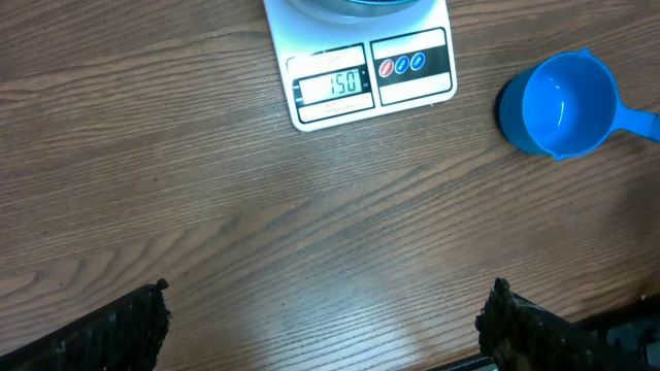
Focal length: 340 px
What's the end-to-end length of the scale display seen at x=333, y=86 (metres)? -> roughly 0.053 m
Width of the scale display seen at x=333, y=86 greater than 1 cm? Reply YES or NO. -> YES
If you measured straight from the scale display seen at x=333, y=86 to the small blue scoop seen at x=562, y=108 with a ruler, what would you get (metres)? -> roughly 0.228 m
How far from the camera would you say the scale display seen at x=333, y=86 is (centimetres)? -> roughly 29.1 cm
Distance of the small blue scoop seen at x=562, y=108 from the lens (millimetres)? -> roughly 326 mm
